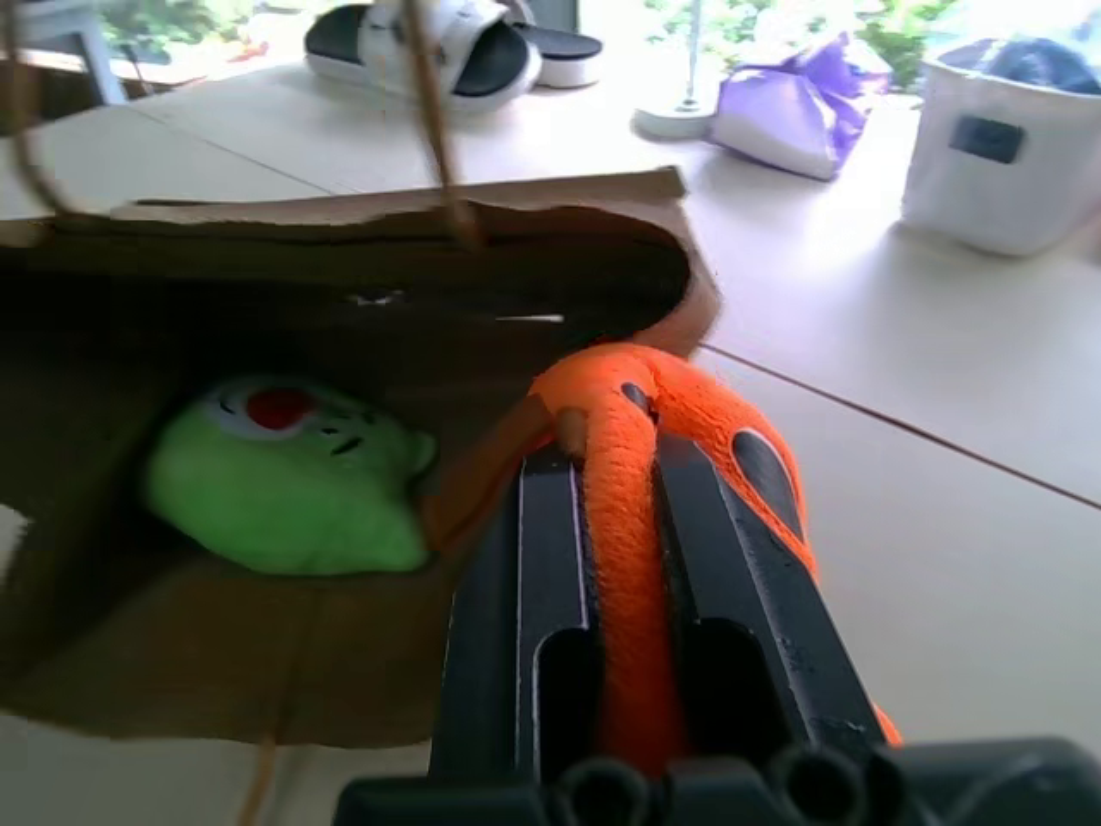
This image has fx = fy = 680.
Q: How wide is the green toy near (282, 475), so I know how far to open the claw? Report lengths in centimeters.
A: around 8.2cm
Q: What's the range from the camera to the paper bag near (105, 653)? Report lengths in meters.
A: around 0.190m
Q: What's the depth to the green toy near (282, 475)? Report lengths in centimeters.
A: around 20.8cm
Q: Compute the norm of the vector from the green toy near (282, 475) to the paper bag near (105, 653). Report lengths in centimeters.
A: around 6.8cm
